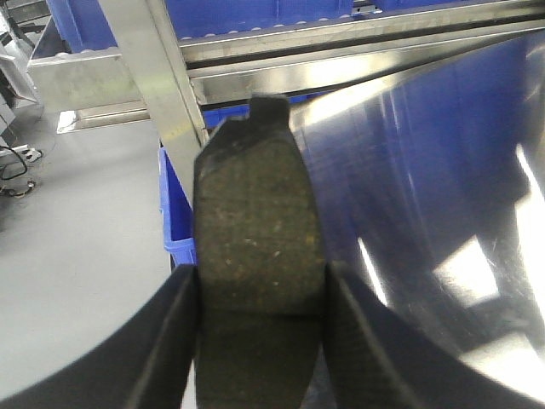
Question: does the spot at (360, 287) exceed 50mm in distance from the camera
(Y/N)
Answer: Y

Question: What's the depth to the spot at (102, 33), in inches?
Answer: 24.0in

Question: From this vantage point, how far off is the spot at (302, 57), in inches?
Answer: 22.7in

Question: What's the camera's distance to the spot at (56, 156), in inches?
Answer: 82.6in

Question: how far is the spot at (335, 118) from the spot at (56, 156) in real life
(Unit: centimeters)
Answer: 191.8cm

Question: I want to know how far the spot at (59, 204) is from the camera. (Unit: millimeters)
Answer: 1824mm

